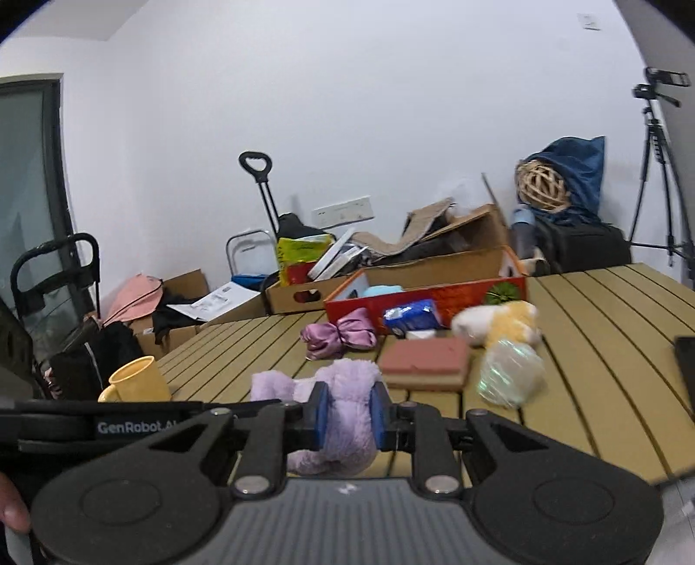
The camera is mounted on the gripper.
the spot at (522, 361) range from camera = 27 centimetres.
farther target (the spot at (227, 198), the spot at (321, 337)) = The spot at (227, 198).
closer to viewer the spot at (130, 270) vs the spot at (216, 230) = The spot at (216, 230).
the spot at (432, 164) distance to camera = 110 centimetres.
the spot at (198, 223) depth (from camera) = 152 centimetres.
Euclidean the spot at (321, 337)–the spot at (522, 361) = 30 centimetres.
